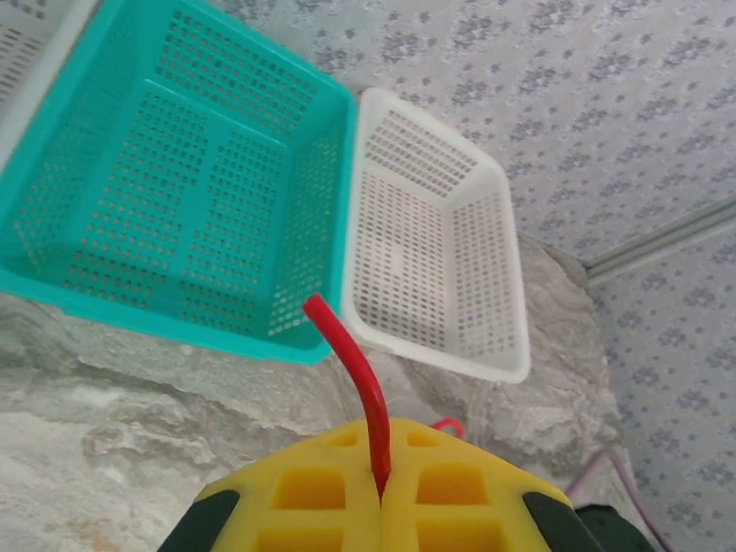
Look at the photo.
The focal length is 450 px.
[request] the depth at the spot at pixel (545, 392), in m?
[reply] 0.706m
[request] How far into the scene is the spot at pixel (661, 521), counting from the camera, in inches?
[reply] 29.9in
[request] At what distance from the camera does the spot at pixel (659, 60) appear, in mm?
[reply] 552mm
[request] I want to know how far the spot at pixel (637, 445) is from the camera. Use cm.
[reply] 82.7cm
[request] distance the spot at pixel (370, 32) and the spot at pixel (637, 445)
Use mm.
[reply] 832mm
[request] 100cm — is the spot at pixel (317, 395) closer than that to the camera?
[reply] yes
